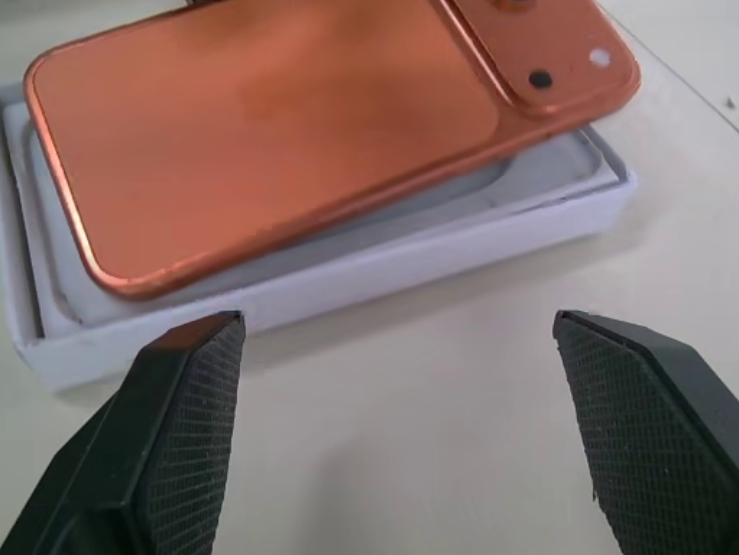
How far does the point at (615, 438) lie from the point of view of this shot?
Approx. 8.0 cm
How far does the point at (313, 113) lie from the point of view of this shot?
Approx. 15.3 cm
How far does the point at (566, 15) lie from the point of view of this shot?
Approx. 17.3 cm
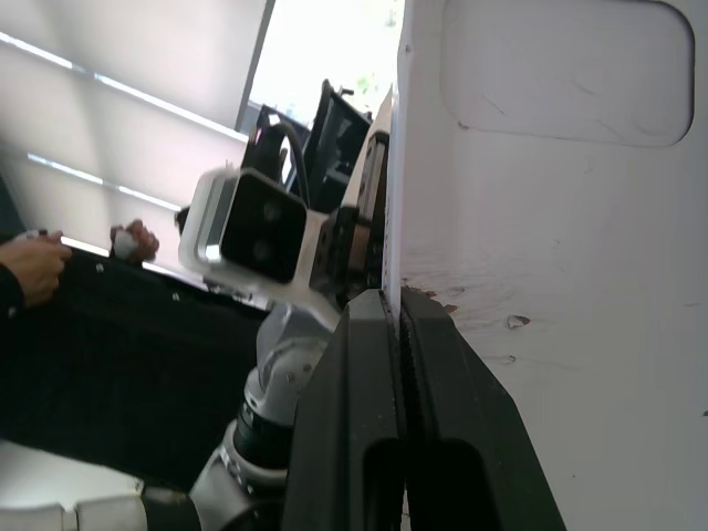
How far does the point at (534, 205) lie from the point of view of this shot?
Approx. 12.4 cm
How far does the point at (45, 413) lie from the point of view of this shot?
Approx. 84.5 cm
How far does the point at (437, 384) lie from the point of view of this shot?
Approx. 6.6 cm
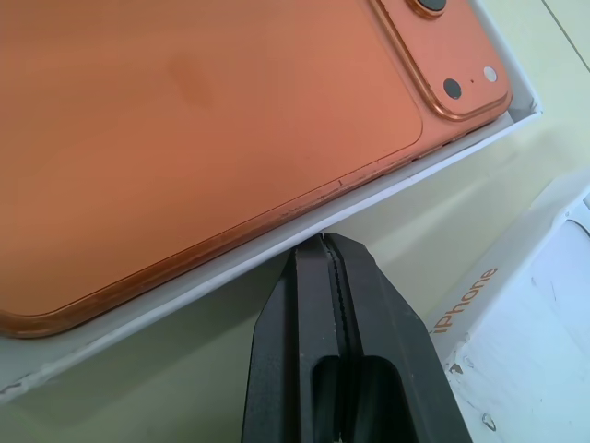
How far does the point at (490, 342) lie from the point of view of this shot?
Approx. 10.5 cm
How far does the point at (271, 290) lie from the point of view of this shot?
Approx. 9.4 cm
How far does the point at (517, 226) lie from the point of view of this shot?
Approx. 13.1 cm
